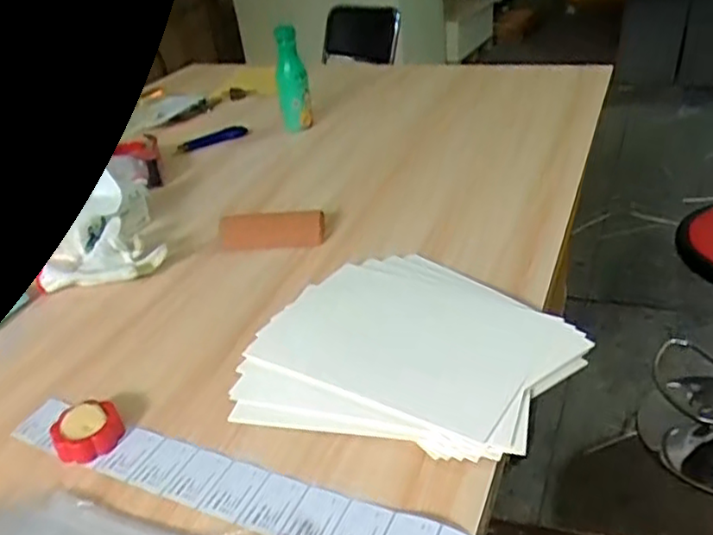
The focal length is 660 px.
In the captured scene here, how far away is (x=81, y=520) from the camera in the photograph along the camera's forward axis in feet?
1.86

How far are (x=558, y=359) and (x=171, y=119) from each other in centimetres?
109.8

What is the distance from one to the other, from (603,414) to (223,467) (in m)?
1.31

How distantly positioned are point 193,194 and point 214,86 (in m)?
0.45

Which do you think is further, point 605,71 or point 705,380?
point 705,380

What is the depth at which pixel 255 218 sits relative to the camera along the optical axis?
3.208 feet

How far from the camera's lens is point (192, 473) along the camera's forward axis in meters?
0.61

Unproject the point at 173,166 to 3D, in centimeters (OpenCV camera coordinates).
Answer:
(-35.3, -19.4, 126.8)

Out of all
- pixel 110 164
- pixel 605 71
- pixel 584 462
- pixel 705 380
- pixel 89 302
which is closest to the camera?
pixel 89 302

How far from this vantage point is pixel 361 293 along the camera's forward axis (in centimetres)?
85.2

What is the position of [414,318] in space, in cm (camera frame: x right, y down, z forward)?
(7.5, 6.6, 84.2)

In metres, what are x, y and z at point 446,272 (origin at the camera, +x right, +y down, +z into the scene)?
(0.112, 0.006, 0.813)

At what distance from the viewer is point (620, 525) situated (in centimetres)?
141.4

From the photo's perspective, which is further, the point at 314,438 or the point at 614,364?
the point at 614,364

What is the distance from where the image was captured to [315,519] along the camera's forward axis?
55.5cm

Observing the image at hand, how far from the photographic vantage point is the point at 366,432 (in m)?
0.62

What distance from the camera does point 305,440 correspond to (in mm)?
636

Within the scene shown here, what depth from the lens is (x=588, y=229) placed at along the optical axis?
2301mm

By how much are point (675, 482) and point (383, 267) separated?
1.03m

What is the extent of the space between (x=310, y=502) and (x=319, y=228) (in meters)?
0.46

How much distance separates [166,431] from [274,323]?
0.576ft

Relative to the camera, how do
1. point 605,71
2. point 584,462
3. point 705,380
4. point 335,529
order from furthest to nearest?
1. point 705,380
2. point 584,462
3. point 605,71
4. point 335,529

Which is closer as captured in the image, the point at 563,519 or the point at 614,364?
the point at 563,519
